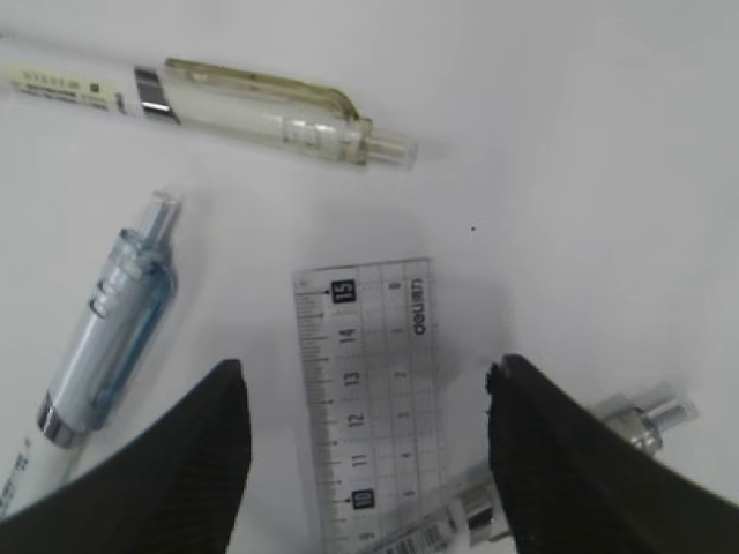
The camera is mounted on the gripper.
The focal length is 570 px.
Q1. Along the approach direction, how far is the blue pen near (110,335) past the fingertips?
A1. 0.013m

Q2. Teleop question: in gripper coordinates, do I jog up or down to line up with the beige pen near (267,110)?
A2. up

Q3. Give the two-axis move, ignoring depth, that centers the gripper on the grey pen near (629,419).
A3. right 0.064m; down 0.020m

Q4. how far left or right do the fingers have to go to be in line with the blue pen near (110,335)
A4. left 0.058m

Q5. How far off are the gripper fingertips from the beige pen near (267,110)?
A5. 0.061m

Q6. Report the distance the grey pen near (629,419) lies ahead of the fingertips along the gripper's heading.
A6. 0.008m

